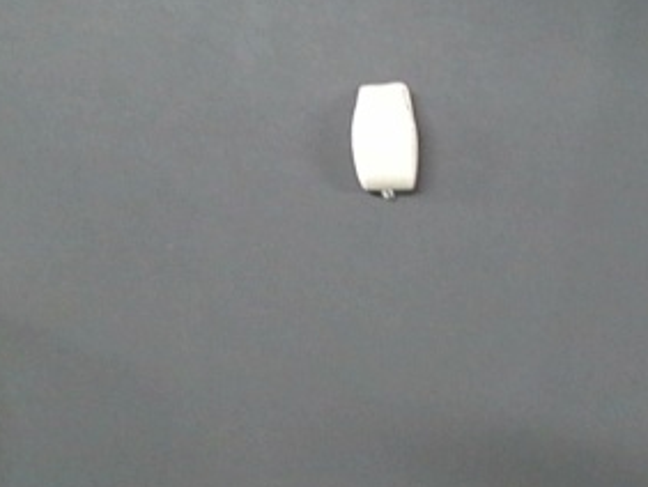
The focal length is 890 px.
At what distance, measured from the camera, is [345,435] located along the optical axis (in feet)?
1.892

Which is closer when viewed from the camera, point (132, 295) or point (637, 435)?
point (637, 435)

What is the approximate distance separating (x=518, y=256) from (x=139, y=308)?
0.247 meters

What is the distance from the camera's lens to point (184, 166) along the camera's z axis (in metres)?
0.579

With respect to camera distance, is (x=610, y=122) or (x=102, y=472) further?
(x=102, y=472)

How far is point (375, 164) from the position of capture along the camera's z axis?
532mm

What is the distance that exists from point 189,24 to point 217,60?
28 millimetres

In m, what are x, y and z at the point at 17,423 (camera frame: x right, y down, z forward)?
(-0.206, 0.122, 0.608)

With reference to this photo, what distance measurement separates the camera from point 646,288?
542mm

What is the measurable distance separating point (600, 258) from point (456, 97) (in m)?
0.134

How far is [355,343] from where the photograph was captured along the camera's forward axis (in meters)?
0.571

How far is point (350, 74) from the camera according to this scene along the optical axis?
22.05 inches

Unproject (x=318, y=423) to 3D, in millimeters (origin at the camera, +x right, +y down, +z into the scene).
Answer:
(-3, 118, 579)

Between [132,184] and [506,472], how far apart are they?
30.4 centimetres

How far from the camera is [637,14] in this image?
0.533 metres

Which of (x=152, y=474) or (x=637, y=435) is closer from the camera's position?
(x=637, y=435)

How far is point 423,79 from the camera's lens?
1.818ft

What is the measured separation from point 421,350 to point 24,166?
0.920ft

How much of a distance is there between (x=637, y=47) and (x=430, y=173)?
145 millimetres

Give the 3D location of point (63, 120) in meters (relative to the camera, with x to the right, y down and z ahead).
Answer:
(-0.164, -0.076, 0.588)

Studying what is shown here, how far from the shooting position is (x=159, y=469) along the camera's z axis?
59.7 cm
